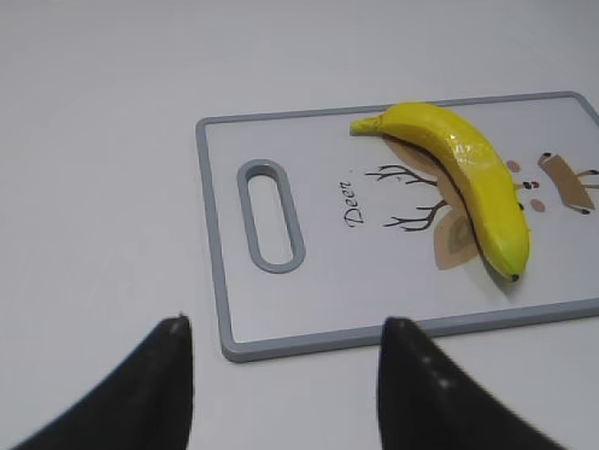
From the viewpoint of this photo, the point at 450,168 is 46.8 centimeters away.
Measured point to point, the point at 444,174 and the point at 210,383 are 24.9 centimeters apart.
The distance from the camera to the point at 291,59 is 57.5 centimeters.
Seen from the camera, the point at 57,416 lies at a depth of 8.1 centimeters.
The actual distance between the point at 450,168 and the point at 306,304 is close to 16.6 centimeters.
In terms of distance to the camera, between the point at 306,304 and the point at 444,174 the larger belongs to the point at 444,174.
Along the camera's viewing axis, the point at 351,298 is 40.1 centimeters out.
